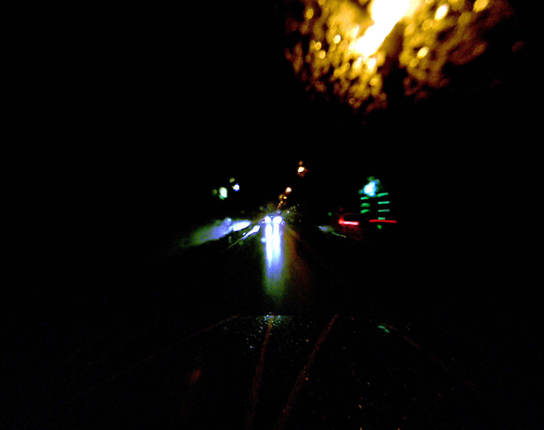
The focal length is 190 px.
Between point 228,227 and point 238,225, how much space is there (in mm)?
3279

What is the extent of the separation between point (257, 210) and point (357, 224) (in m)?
35.1

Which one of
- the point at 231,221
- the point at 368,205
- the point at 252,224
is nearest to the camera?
the point at 368,205

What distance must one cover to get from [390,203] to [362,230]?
22.9 ft

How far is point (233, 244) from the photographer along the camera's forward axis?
10.6m

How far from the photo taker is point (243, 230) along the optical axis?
19.1 m

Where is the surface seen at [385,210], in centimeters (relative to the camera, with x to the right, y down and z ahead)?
(693, -42, 1175)

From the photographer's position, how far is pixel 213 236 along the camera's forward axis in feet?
36.1

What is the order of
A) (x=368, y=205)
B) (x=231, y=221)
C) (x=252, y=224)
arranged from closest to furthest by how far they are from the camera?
(x=368, y=205), (x=231, y=221), (x=252, y=224)

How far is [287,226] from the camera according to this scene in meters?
26.6

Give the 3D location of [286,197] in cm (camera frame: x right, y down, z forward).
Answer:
(245, -363, 3559)

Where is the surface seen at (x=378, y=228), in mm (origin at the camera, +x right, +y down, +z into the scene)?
(3030, 321, 5503)

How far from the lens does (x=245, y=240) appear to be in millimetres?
12806

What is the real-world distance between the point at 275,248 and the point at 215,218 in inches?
186

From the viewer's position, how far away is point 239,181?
54.6ft

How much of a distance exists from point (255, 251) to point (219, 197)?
5441 millimetres

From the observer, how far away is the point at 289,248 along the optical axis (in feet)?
30.9

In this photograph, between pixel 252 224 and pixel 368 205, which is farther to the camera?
pixel 252 224

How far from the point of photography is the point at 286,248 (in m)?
9.34

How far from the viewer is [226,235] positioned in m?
13.9

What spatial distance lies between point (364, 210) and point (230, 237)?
401 inches
